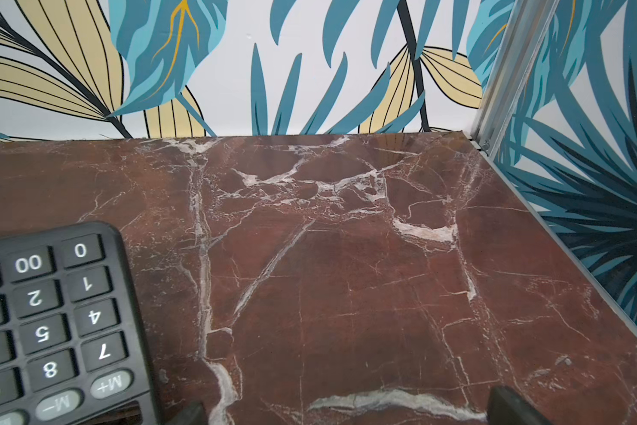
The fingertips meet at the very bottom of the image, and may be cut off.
To grasp the calculator, the jaws have to slide left.
